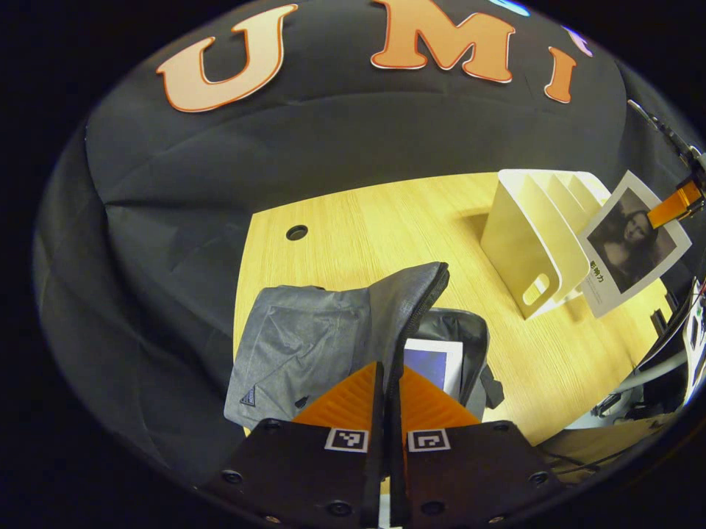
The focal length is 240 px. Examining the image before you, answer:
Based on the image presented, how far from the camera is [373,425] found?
0.235 ft

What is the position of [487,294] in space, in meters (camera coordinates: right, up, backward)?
(0.254, -0.064, -0.389)

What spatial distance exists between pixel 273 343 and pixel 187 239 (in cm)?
57.8

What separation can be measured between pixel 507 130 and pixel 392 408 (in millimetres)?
769

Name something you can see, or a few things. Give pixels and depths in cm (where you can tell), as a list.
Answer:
- bookshelf [527, 235]: 29.4 cm
- grey schoolbag [303, 345]: 34.7 cm
- wooden table [369, 235]: 54.1 cm
- blue-covered book [432, 361]

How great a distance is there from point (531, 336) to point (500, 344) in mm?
69

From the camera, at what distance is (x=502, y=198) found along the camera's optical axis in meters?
0.342

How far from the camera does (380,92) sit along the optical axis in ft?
1.304

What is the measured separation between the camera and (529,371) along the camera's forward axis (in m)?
0.271

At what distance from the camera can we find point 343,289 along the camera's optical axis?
0.448 meters

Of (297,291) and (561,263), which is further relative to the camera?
(297,291)

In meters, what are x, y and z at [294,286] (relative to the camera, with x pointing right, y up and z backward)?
(-0.113, -0.048, -0.441)

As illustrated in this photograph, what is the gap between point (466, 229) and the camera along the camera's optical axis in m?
0.511

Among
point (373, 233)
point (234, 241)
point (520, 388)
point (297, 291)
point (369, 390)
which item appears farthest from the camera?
point (234, 241)

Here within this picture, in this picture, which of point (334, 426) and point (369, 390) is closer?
point (334, 426)

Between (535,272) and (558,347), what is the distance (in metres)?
0.180

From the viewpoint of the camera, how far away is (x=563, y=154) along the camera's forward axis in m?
0.466

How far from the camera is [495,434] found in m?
0.049
